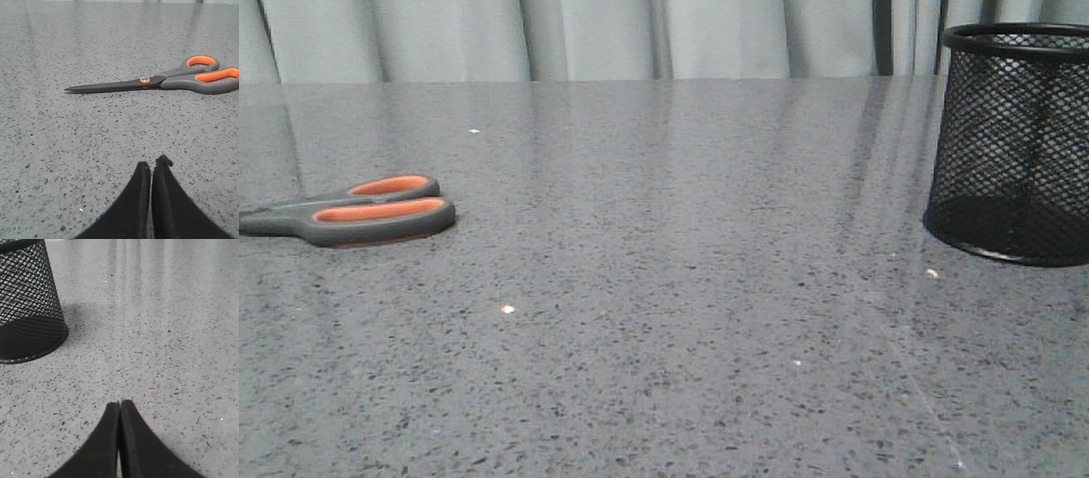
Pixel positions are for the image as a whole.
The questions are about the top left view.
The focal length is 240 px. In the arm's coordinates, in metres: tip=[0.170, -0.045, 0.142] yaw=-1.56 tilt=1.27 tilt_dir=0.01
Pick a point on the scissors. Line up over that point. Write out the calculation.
Scissors: pixel (166, 80)
Spot straight below the gripper: (147, 223)
Error right in the picture ≈ 0.018 m
Error up in the picture ≈ 0.152 m
Picture right, in the arm's axes = (cos(yaw), sin(yaw)) = (cos(-1.56), sin(-1.56)) = (0.011, -1.000)
Picture up, in the arm's axes = (-sin(yaw), cos(yaw)) = (1.000, 0.011)
Move = error right · picture right + error up · picture up = 0.018 · (0.011, -1.000) + 0.152 · (1.000, 0.011) = (0.152, -0.016) m
Target = tip + move = (0.170, -0.045) + (0.152, -0.016) = (0.322, -0.061) m
Length of the move = √(0.152² + (-0.016)²) = 0.153 m
Lined up to begin with (within 0.02 m)? 0.153 ≥ 0.02, so no
